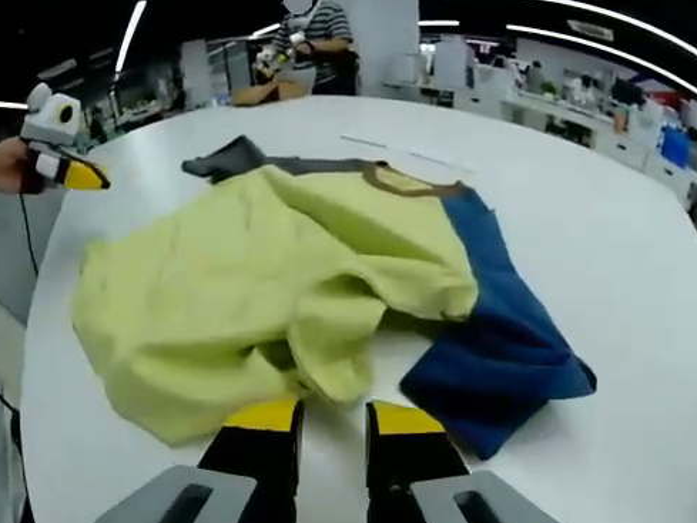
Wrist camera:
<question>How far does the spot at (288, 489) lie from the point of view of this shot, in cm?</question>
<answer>about 6.1 cm</answer>
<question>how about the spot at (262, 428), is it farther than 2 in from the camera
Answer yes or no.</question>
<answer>yes</answer>
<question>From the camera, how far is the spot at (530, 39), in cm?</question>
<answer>about 366.2 cm</answer>
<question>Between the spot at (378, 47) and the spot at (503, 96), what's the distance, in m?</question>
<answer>about 1.284 m</answer>
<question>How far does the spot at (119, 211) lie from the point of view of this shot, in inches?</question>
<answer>about 13.5 in</answer>
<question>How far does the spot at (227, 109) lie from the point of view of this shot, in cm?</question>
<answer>about 121.7 cm</answer>
